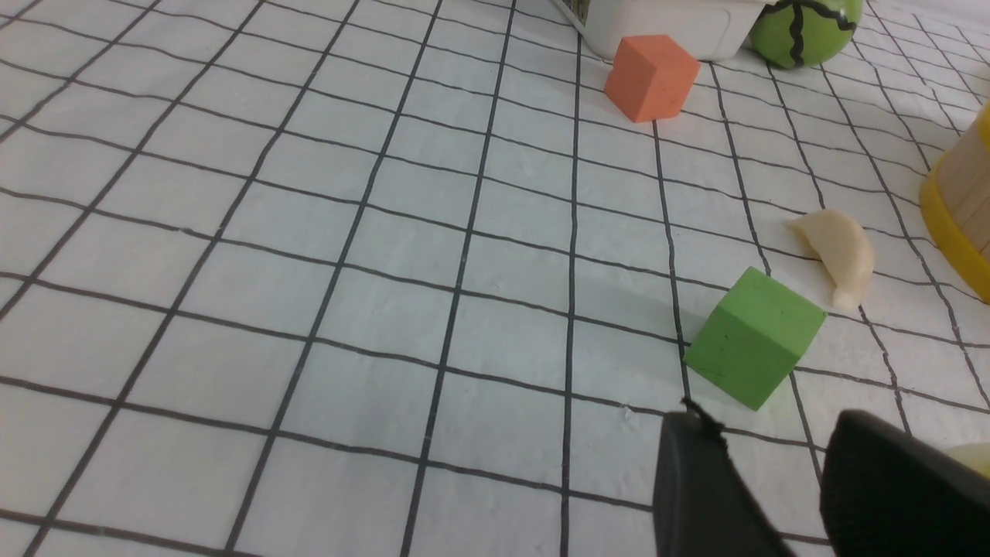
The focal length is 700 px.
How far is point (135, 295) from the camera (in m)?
0.25
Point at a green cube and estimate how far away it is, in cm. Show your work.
Location: (758, 333)
Edge pixels: (720, 388), (788, 288)
Size in pixels = √((788 − 720)² + (388 − 288)²) = 121 px
Real size ≈ 4.8 cm
Distance = focal length × real size ÷ size in pixels = 700 × 4.8 ÷ 121 = 27.8 cm
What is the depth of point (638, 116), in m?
0.42
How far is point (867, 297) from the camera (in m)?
0.35
